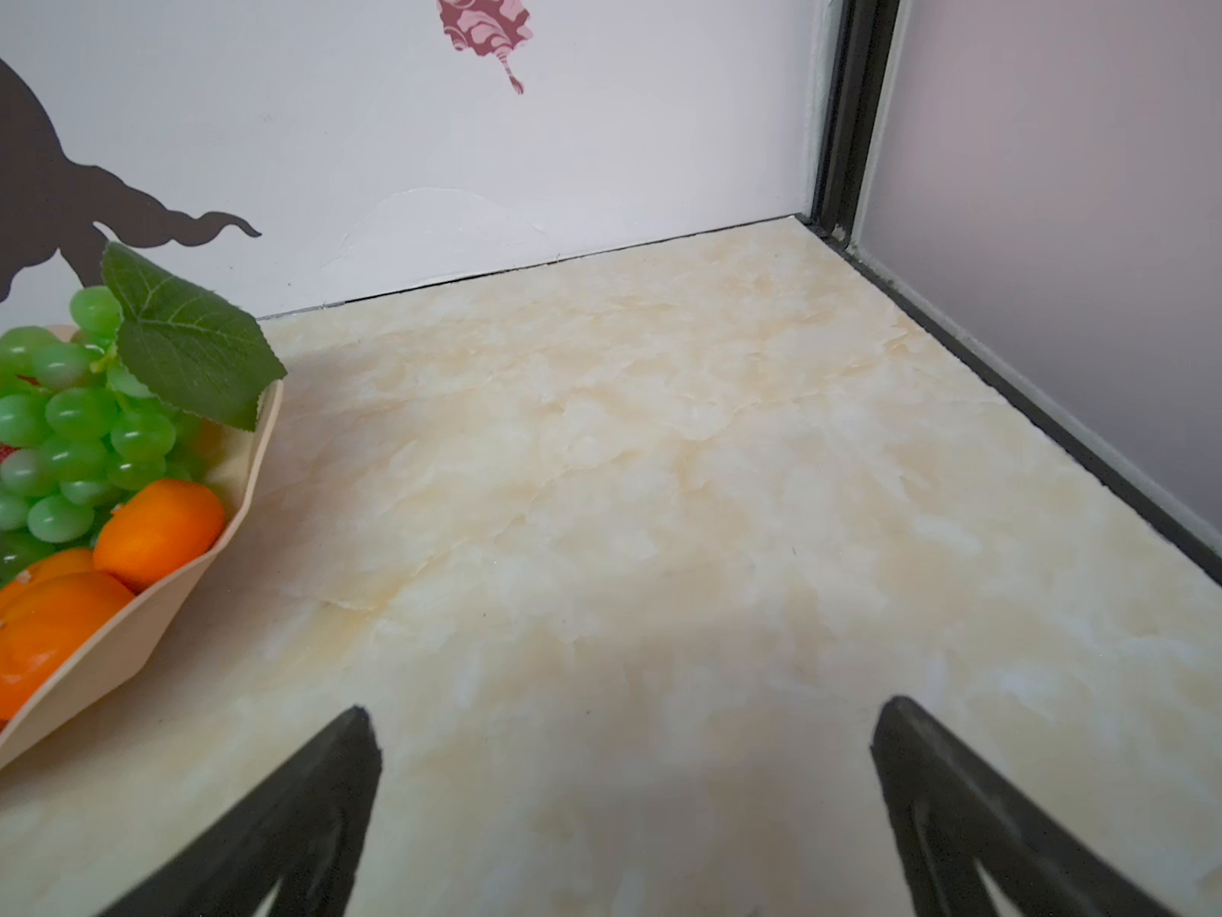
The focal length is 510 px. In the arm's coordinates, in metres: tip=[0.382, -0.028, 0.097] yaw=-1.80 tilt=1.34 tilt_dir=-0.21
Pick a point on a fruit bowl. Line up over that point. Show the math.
Fruit bowl: pixel (113, 634)
Where the gripper would land: (662, 873)
Offset right in the image ≈ -0.159 m
Offset up in the image ≈ 0.042 m
Image right, in the arm's axes = (cos(yaw), sin(yaw)) = (cos(-1.80), sin(-1.80)) = (-0.227, -0.974)
Image up, in the arm's axes = (-sin(yaw), cos(yaw)) = (0.974, -0.227)
Move = offset right × image right + offset up × image up = -0.159 × (-0.227, -0.974) + 0.042 × (0.974, -0.227) = (0.077, 0.145) m
New position = tip + move = (0.382, -0.028) + (0.077, 0.145) = (0.459, 0.117) m
Distance to move = √(0.077² + 0.145²) = 0.164 m
Already lined up (within 0.02 m)? 0.164 ≥ 0.02, so no
